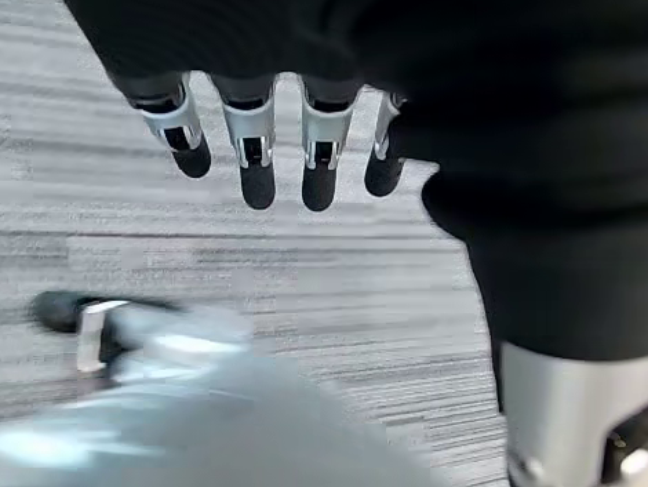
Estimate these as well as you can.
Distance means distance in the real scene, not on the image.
[request] I'm wondering how far pixel x=119, y=28 is from pixel x=228, y=54. No need to be exact.
[reply] 2 centimetres
[request] Is pixel x=454, y=265 farther from the camera than pixel x=228, y=54, or is it the other way around?
[reply] pixel x=454, y=265
[request] How far does the camera sit from pixel x=29, y=225? No need to be exact.
[reply] 48 centimetres
[request] What's the as-the-crow-flies distance from pixel x=331, y=353 to pixel x=168, y=44? No need to be exact.
[reply] 56 centimetres
[request] How much distance lies between pixel x=454, y=265 and pixel x=29, y=225, point to point? No need to be exact.
[reply] 60 centimetres
[request] What is the depth value of pixel x=491, y=315? No need to be exact.
[reply] 8 centimetres
[request] How far back from the lens is pixel x=119, y=28? No need to be exact.
[reply] 7 centimetres
[request] I need to know: is pixel x=331, y=353 nearer the camera than pixel x=168, y=44 is? True or false?
[reply] false
